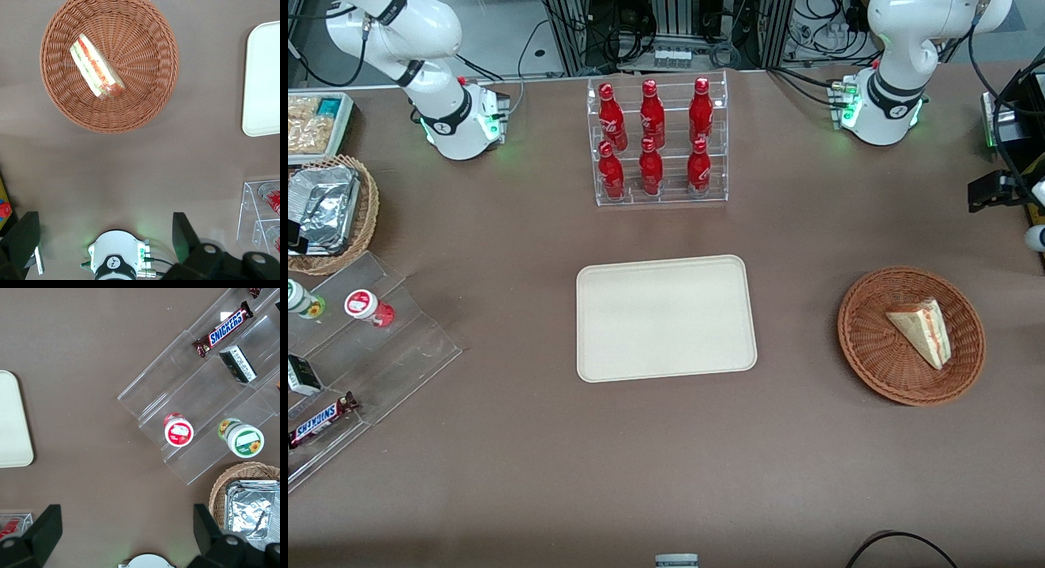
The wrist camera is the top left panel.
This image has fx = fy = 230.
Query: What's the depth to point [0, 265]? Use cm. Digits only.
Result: 8.6
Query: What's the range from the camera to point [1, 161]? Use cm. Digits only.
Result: 60.7
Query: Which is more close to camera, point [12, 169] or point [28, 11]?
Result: point [28, 11]
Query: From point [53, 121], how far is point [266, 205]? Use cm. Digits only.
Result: 66.7
